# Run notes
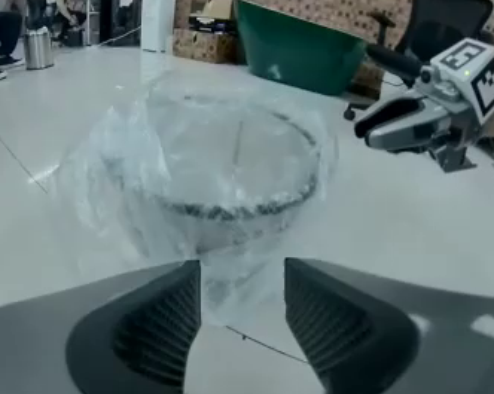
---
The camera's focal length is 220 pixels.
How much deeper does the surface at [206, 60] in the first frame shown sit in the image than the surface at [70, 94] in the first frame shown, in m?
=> 1.14 m
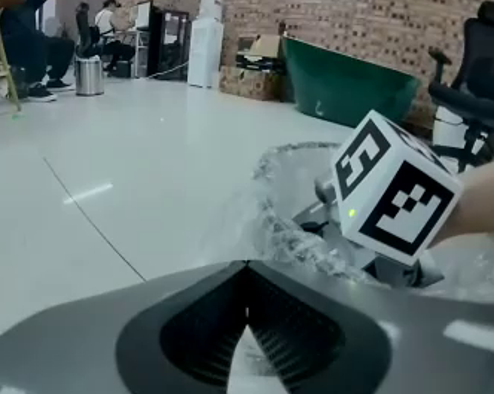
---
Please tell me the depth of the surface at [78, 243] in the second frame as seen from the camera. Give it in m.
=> 0.40 m
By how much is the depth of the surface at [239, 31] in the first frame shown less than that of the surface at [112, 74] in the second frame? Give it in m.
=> 1.25 m
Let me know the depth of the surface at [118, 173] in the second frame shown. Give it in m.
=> 0.64 m
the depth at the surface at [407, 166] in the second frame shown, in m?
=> 0.11 m
